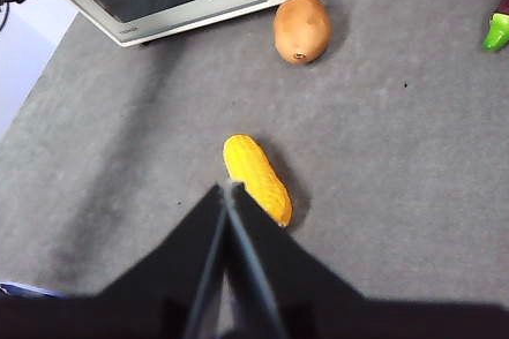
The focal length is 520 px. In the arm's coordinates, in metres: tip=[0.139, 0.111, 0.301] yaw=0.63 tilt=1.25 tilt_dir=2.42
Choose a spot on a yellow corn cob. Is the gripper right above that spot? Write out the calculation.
Yellow corn cob: pixel (247, 163)
Where the gripper would land: below the picture
Offset right in the picture ≈ -0.145 m
Offset up in the picture ≈ 0.247 m
Picture right, in the arm's axes = (cos(yaw), sin(yaw)) = (cos(0.63), sin(0.63)) = (0.808, 0.589)
Picture up, in the arm's axes = (-sin(yaw), cos(yaw)) = (-0.589, 0.808)
Move = offset right · picture right + offset up · picture up = -0.145 · (0.808, 0.589) + 0.247 · (-0.589, 0.808) = (-0.263, 0.114) m
Goal = tip + move = (0.139, 0.111) + (-0.263, 0.114) = (-0.124, 0.225) m
Distance to move = √((-0.263)² + 0.114²) = 0.287 m
Lined up (within 0.02 m)? 0.287 ≥ 0.02, so no
